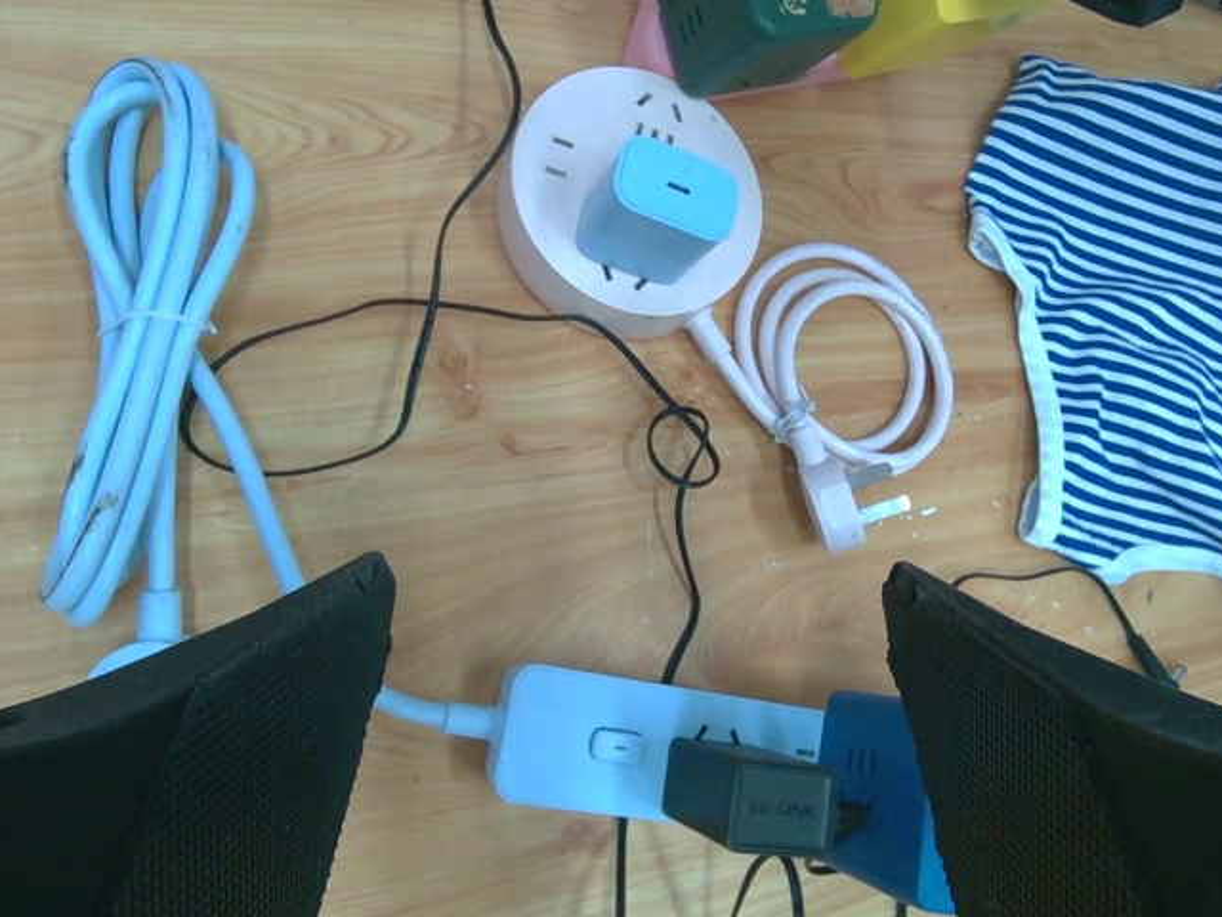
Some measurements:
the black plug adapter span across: 2.8 cm
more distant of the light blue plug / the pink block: The pink block
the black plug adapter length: 5.5 cm
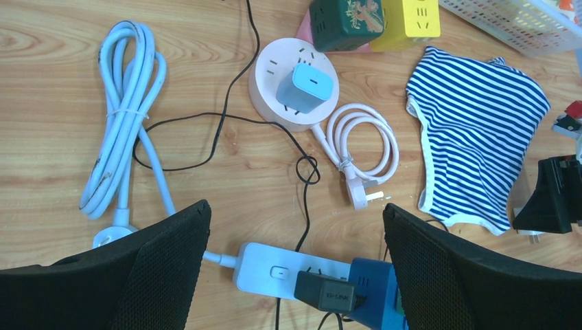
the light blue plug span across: 4.5 cm
